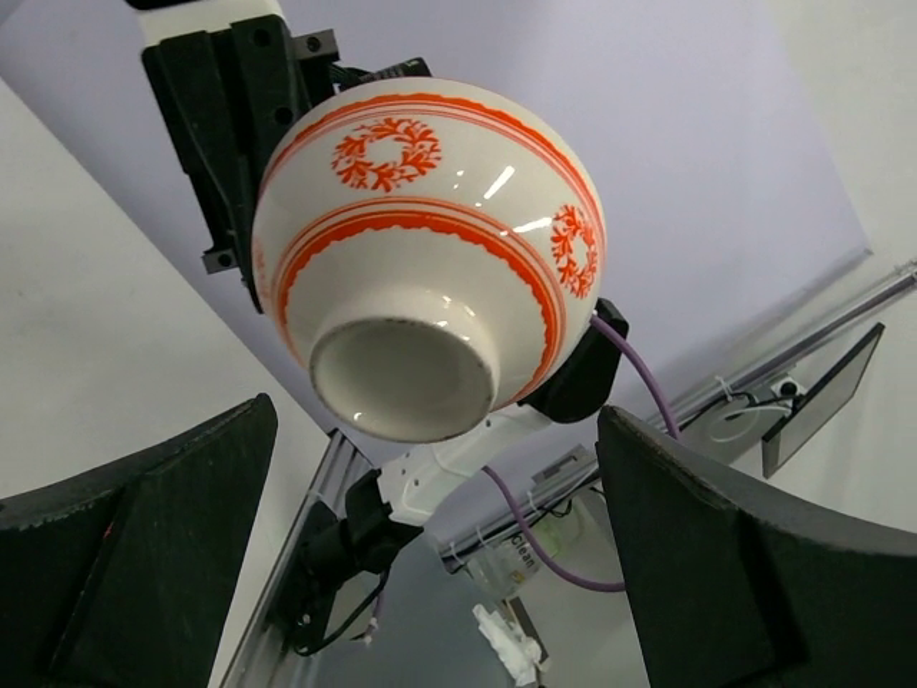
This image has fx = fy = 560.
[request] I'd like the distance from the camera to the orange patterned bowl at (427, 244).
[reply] Close to 13.5 centimetres.
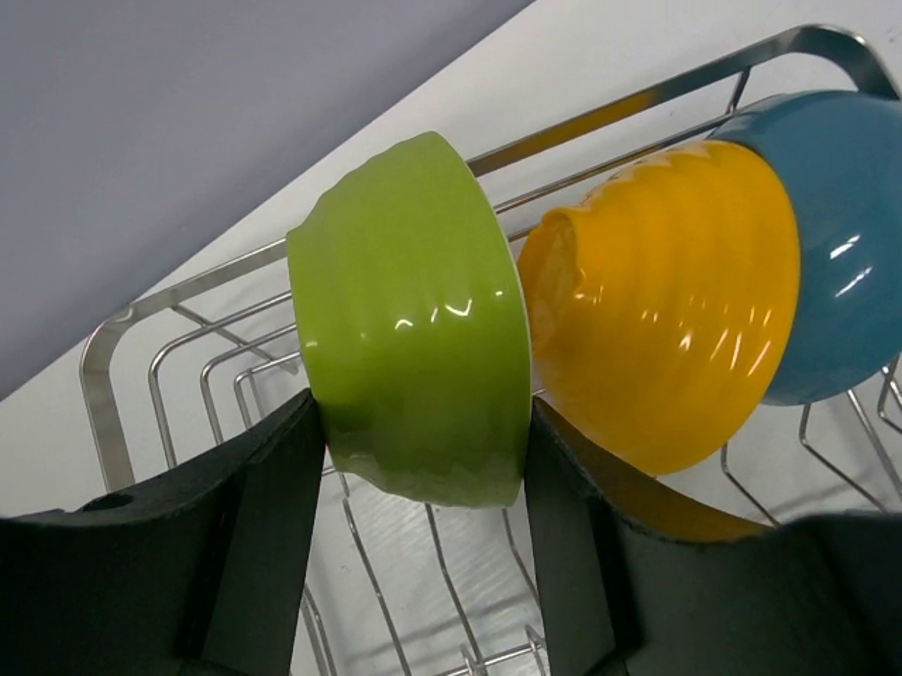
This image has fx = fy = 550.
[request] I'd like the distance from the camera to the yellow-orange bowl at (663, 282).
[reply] Close to 16.2 centimetres.
